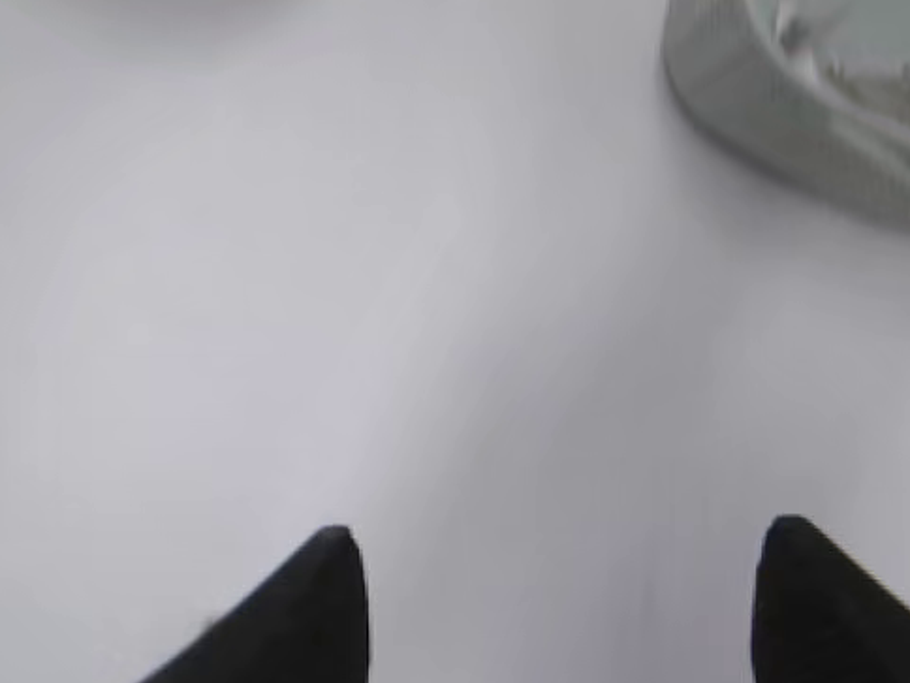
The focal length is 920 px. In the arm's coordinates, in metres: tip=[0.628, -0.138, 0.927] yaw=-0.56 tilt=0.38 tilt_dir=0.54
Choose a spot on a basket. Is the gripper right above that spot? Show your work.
Basket: pixel (856, 155)
Going straight down, the gripper lands at: (466, 446)
Offset right in the image ≈ 0.091 m
Offset up in the image ≈ 0.076 m
Image right, in the arm's axes = (cos(yaw), sin(yaw)) = (cos(-0.56), sin(-0.56)) = (0.847, -0.531)
Image up, in the arm's axes = (-sin(yaw), cos(yaw)) = (0.531, 0.847)
Move = offset right × image right + offset up × image up = 0.091 × (0.847, -0.531) + 0.076 × (0.531, 0.847) = (0.117, 0.016) m
New position = tip + move = (0.628, -0.138) + (0.117, 0.016) = (0.745, -0.122) m
Distance to move = √(0.117² + 0.016²) = 0.118 m
Lined up (within 0.02 m)? 0.118 ≥ 0.02, so no
